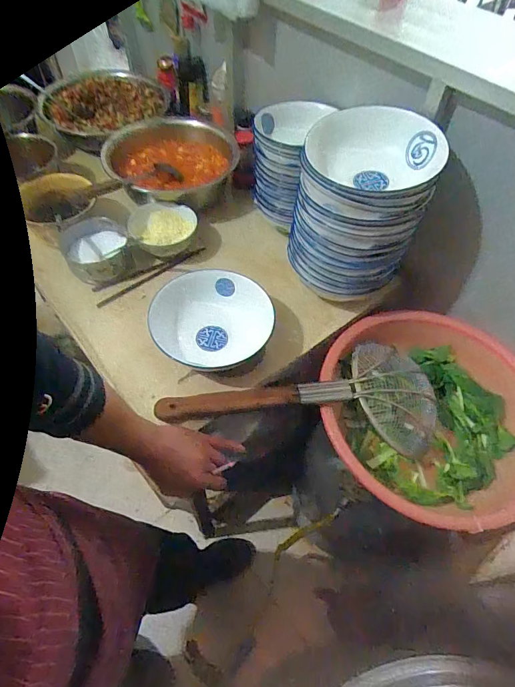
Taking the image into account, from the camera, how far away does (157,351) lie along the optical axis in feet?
2.413

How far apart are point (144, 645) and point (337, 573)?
22.21 inches

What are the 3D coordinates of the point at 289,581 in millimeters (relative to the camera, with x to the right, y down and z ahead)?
(96, 706, 1219)

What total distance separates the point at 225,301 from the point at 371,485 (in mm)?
400

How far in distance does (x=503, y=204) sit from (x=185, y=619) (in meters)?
1.274

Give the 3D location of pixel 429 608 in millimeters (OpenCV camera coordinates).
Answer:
(456, 705, 1090)

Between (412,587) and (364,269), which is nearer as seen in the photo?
(364,269)

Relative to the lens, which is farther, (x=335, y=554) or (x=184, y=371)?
(x=335, y=554)

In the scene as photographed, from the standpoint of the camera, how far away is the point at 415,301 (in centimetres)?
86.2

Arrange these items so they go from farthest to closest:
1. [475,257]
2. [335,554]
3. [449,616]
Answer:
[335,554] → [449,616] → [475,257]

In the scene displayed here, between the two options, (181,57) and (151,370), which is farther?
(181,57)

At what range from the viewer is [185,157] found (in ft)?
3.225

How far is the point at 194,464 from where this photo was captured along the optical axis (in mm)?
593

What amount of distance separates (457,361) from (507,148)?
1.305 feet

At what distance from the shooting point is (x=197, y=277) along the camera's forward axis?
29.72 inches

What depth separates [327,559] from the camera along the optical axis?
4.010ft

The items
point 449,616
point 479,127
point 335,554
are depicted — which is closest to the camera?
point 479,127

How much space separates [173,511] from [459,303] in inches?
39.99

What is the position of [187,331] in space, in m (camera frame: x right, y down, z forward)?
(-0.128, -0.023, 0.754)

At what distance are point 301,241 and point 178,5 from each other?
2.643 ft

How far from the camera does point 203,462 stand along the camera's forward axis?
602 millimetres

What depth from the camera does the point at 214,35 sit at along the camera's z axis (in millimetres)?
992

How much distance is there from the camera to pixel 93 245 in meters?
0.850
